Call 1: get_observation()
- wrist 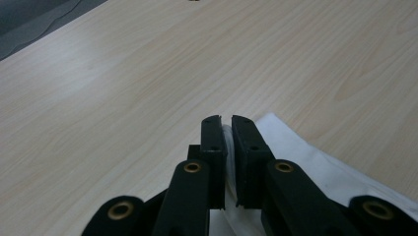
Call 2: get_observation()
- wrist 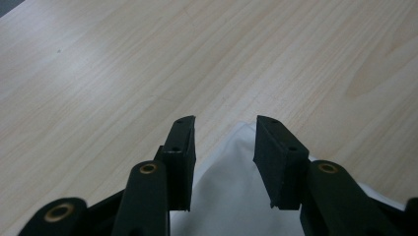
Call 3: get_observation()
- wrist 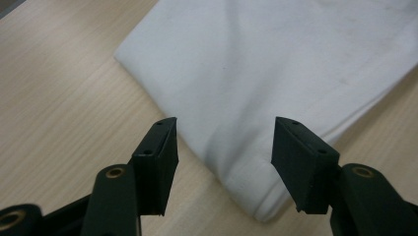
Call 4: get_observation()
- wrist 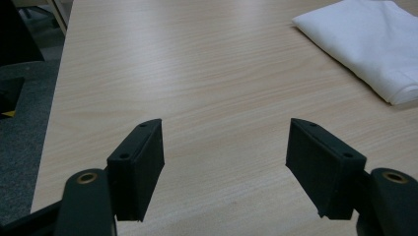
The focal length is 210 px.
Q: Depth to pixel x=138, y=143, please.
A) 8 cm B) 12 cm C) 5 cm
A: A
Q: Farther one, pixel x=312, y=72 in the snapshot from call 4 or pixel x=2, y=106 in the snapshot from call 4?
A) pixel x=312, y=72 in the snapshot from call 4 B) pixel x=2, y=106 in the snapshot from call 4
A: B
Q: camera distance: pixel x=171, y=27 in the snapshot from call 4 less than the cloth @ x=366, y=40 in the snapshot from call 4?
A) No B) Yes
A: A
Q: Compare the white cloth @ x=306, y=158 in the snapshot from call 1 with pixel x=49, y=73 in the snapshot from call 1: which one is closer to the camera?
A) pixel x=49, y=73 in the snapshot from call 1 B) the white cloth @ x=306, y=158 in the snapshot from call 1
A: B
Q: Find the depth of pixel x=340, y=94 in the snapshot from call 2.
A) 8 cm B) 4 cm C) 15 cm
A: C
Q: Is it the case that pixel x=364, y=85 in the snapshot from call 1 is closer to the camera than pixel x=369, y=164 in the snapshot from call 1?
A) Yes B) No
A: B
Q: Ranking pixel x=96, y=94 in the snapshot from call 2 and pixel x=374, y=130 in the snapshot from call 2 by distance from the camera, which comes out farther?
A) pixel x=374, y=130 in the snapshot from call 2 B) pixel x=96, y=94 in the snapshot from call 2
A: B
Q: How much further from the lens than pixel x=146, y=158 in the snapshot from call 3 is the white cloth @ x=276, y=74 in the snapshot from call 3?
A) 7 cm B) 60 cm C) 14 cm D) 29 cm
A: A
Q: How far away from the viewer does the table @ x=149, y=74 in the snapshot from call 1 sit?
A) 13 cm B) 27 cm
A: B
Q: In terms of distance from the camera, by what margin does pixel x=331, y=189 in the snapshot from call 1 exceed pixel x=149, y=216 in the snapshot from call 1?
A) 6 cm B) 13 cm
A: B
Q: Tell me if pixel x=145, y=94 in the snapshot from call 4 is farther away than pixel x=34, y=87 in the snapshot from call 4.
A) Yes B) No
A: B
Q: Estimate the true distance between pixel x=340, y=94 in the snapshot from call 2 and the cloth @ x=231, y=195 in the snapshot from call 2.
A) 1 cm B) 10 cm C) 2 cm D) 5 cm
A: B
